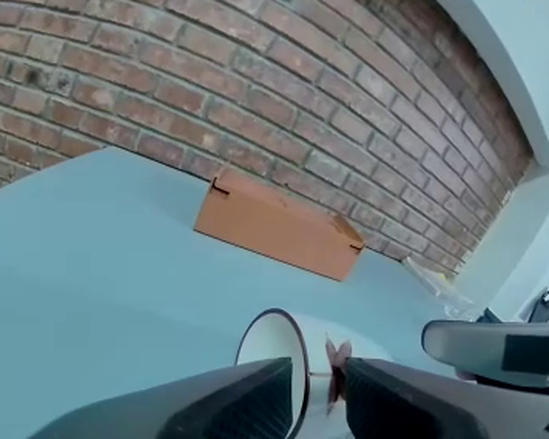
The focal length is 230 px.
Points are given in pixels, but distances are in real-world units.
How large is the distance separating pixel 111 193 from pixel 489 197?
108.3 centimetres

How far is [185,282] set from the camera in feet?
0.713

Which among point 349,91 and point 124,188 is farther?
point 349,91

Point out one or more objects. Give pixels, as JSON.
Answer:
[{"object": "cup", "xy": [316, 388]}]

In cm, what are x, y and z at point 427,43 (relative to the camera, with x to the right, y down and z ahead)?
(36.4, -46.8, 44.8)

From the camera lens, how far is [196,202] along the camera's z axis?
15.59 inches

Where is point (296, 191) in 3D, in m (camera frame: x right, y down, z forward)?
(0.053, -0.068, 0.563)

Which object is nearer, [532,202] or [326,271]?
[326,271]

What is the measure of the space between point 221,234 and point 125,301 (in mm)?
156

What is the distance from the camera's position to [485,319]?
0.951 feet

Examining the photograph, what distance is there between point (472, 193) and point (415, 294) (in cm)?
48.3

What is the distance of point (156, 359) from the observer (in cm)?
13.7

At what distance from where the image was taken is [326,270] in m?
0.345

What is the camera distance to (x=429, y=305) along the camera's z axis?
0.440 metres

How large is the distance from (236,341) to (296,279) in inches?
5.76

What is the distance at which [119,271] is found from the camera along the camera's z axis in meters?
0.191

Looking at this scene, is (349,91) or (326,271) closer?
(326,271)

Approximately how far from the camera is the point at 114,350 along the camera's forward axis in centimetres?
12.9
